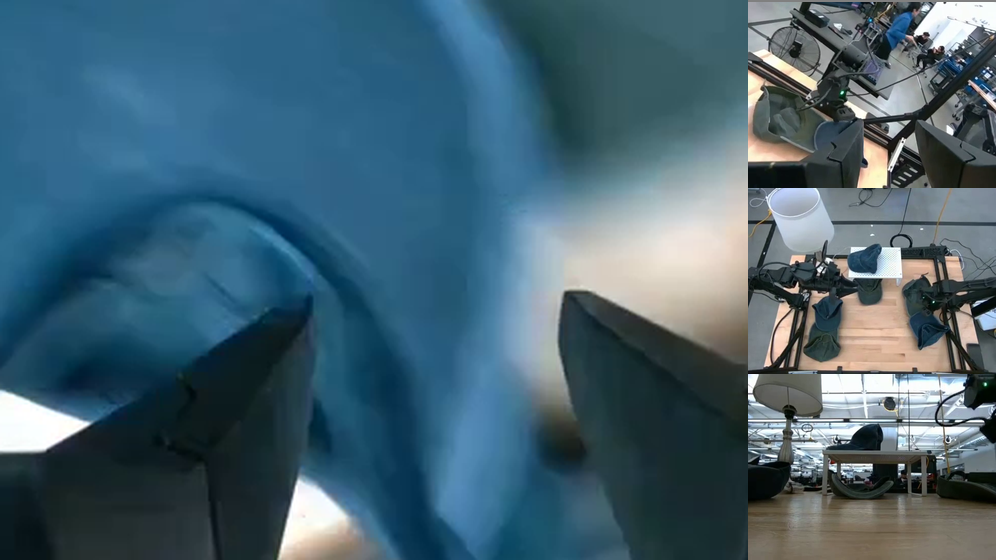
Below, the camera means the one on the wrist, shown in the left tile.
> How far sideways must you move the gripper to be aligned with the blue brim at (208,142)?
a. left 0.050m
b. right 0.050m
a.
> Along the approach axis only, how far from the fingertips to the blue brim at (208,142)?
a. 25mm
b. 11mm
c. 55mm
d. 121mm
c.
